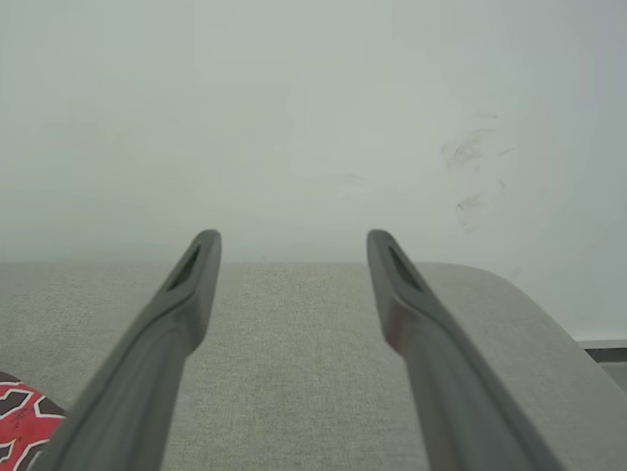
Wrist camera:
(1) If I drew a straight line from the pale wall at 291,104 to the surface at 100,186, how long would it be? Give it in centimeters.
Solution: about 34.7 cm
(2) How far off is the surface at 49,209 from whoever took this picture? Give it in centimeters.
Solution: about 59.9 cm
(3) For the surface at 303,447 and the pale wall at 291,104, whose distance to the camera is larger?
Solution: the pale wall at 291,104
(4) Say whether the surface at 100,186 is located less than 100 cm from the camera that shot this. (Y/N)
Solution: Y
